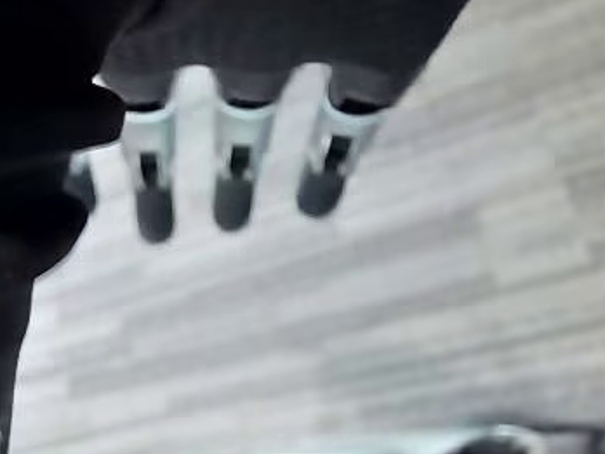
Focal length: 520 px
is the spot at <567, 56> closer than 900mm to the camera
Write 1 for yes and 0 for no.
1
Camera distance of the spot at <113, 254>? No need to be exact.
About 628mm
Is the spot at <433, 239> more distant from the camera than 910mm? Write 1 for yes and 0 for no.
0
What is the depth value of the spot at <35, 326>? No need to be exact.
About 619mm
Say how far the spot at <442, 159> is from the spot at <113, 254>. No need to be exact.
About 388mm
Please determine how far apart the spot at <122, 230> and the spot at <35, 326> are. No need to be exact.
About 170mm
